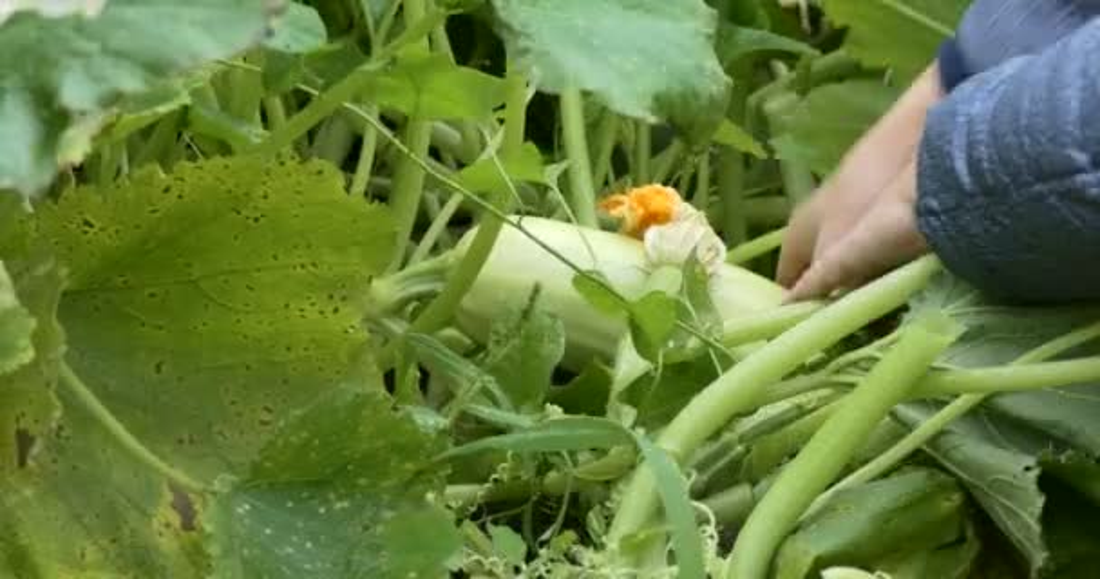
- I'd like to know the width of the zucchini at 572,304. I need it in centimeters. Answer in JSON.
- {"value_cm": 10}
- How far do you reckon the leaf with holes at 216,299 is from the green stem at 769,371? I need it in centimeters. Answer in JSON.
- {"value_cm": 37}
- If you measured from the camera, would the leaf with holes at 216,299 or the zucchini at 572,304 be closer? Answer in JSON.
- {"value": "leaf with holes"}
